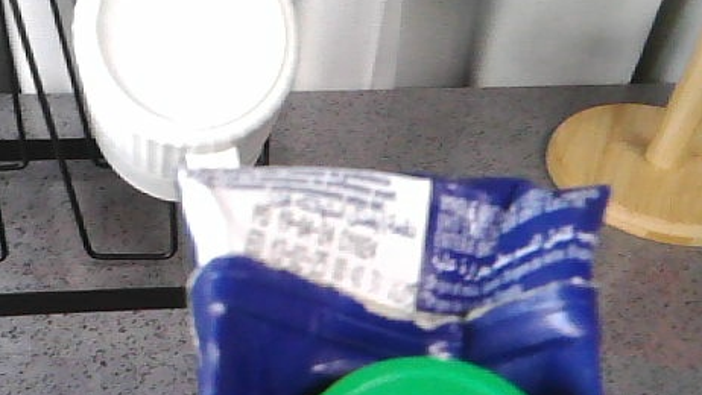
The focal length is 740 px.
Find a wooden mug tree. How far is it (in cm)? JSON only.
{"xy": [690, 186], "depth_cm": 43.1}
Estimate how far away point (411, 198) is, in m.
0.099
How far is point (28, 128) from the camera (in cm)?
45.5
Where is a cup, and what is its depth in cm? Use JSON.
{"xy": [184, 50], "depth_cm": 24.7}
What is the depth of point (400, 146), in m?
0.480
